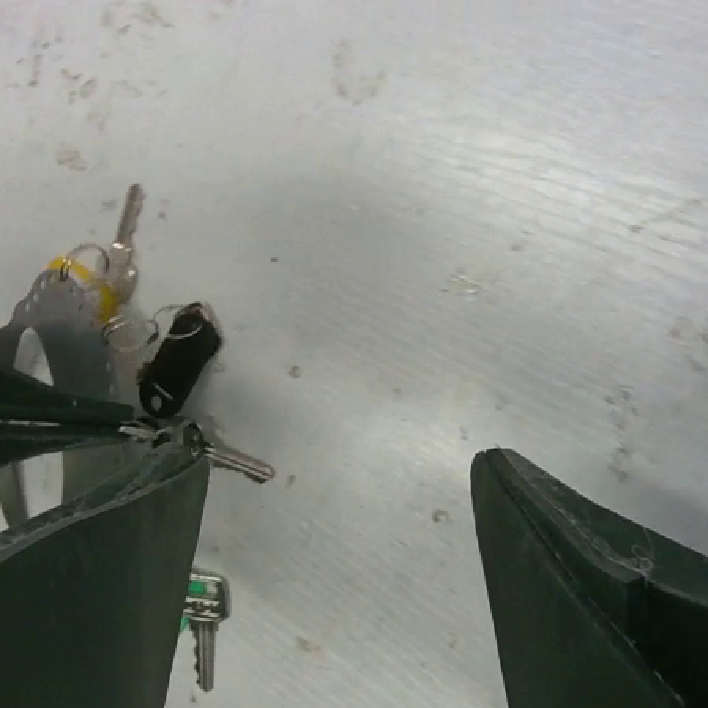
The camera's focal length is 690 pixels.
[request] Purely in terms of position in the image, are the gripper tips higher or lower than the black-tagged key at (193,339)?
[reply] Lower.
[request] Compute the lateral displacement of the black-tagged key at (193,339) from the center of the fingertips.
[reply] 6.0 cm to the left.
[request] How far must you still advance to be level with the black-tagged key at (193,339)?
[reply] 11.0 cm.
